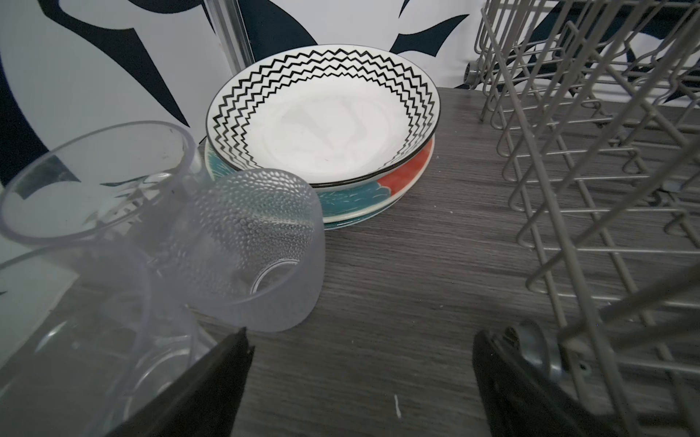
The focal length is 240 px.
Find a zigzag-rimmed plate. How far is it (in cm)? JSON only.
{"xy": [326, 113], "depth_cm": 26.8}
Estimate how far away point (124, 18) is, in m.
0.256
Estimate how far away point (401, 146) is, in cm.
21.9
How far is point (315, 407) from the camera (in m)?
0.135
